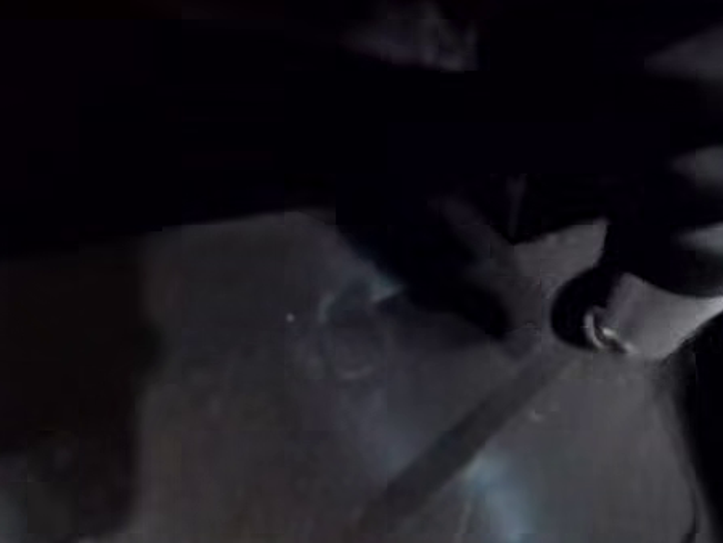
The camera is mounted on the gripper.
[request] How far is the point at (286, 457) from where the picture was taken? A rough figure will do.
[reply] 7 cm
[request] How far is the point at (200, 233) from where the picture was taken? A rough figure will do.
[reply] 8 cm
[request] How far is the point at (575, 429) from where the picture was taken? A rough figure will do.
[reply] 13 cm
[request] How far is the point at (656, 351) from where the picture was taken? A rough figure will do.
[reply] 8 cm
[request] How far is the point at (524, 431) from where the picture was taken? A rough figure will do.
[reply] 11 cm
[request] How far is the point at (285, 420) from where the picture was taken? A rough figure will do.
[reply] 7 cm
